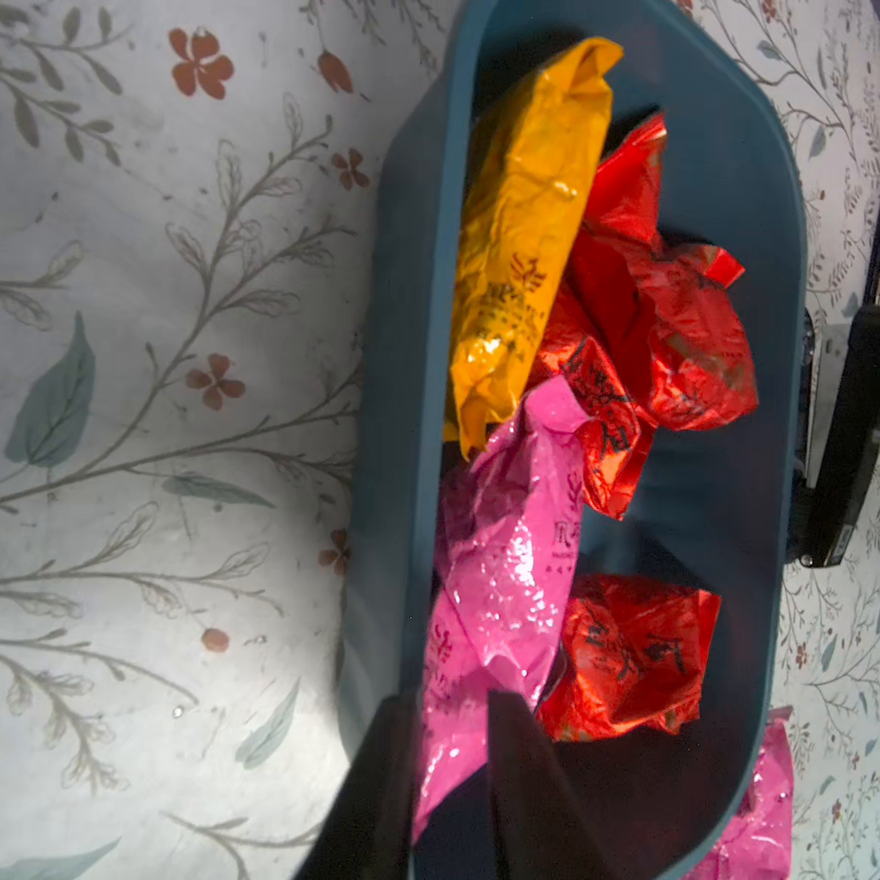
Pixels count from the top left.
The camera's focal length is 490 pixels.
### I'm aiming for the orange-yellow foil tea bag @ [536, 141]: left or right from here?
I'd say right.

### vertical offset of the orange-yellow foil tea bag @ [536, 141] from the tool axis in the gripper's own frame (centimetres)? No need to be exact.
You'd move 9 cm up.

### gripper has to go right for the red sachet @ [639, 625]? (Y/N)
Y

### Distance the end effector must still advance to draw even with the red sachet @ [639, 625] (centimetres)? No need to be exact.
That'd be 7 cm.

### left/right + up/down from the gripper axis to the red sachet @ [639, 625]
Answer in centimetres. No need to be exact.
Go 7 cm right and 5 cm down.

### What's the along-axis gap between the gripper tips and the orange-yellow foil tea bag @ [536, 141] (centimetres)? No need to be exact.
Looks like 8 cm.

